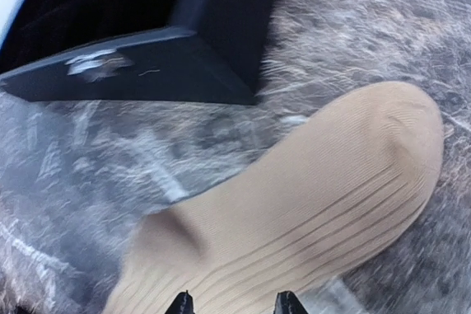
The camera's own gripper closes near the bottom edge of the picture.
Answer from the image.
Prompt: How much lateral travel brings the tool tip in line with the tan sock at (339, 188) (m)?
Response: 0.051 m to the right to line up with the tan sock at (339, 188).

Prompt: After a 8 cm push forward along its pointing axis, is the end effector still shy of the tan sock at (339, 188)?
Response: no

